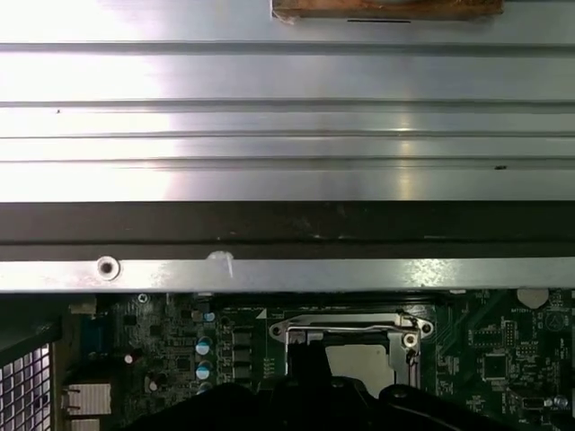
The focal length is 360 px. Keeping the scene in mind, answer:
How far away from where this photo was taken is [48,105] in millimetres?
242

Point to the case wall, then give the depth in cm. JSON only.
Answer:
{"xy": [287, 274], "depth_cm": 7.2}

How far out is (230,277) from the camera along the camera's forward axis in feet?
0.237

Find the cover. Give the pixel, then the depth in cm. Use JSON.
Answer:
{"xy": [355, 326], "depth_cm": 21.9}

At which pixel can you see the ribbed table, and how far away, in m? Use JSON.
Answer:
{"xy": [287, 118], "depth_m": 0.247}

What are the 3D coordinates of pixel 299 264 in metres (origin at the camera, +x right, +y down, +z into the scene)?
(0.003, 0.009, 0.072)

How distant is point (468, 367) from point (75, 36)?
0.339 m

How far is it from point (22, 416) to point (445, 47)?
0.324 metres

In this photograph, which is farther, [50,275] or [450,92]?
[450,92]

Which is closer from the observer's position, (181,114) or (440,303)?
(440,303)

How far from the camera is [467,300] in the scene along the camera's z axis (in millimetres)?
224

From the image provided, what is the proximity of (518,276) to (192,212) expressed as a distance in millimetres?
68

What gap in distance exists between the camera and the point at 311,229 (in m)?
0.072

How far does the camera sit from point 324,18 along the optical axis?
0.242m

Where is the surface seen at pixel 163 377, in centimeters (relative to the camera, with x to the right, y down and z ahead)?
(-7.5, 9.7, 21.7)

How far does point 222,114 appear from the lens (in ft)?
0.803

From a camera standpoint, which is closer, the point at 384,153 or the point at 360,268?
the point at 360,268

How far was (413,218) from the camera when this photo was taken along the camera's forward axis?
7.3 cm

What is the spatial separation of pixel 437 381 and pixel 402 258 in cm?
19.2

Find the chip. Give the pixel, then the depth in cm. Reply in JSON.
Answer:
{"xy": [364, 360], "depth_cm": 21.4}

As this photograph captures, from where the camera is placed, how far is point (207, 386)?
214mm
